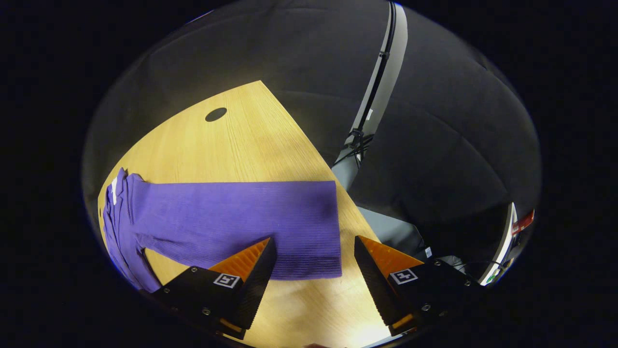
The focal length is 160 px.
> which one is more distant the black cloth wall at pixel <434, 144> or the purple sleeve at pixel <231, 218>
The black cloth wall.
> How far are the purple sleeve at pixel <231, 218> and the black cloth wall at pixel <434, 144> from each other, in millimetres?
630 mm.
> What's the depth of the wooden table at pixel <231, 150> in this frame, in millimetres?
215 mm.
